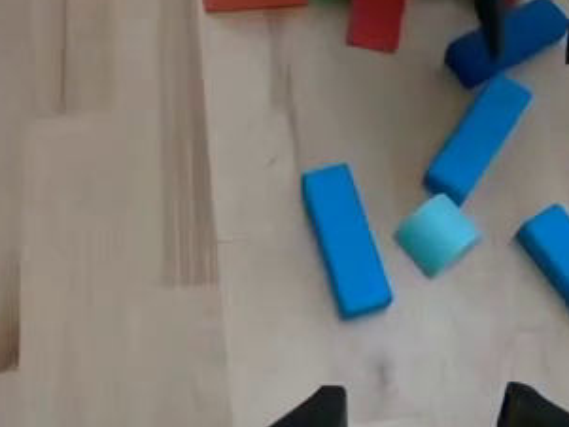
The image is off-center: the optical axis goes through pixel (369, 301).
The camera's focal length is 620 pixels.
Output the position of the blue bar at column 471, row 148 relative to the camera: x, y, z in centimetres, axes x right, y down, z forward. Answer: (5.0, -8.0, 32.1)
